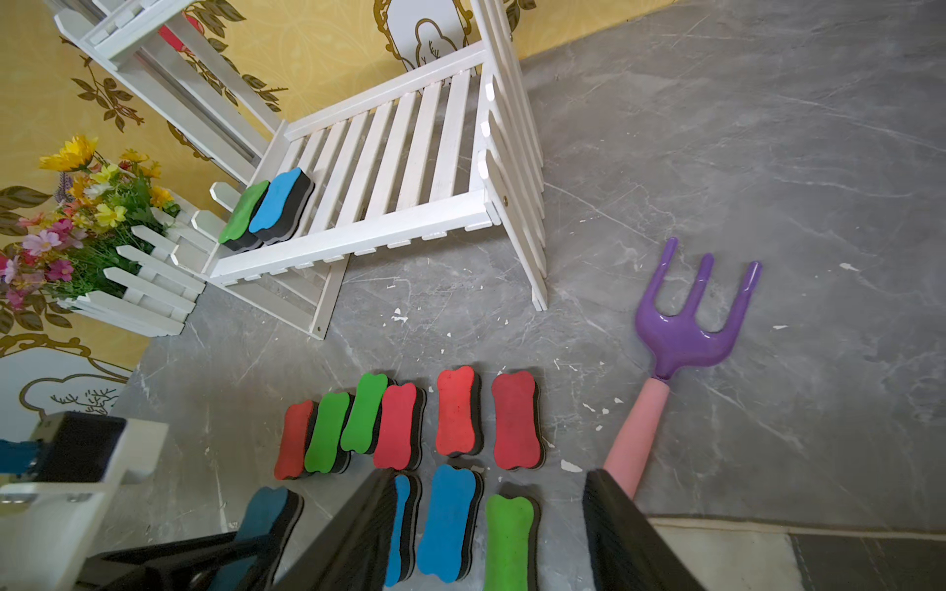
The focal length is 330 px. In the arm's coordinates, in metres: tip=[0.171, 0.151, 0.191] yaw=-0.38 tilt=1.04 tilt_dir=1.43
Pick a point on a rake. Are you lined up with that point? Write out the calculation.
Rake: pixel (686, 332)
Going straight down, the gripper lands at: (576, 500)
Error right in the image ≈ 0.100 m
Error up in the image ≈ 0.109 m
Image right, in the arm's axes = (cos(yaw), sin(yaw)) = (cos(-0.38), sin(-0.38)) = (0.929, -0.371)
Image up, in the arm's axes = (-sin(yaw), cos(yaw)) = (0.371, 0.929)
Move = error right × image right + error up × image up = 0.100 × (0.929, -0.371) + 0.109 × (0.371, 0.929) = (0.133, 0.064) m
Target = tip + move = (0.171, 0.151) + (0.133, 0.064) = (0.304, 0.215) m
Length of the move = √(0.133² + 0.064²) = 0.148 m
Lined up (within 0.02 m)? 0.148 ≥ 0.02, so no
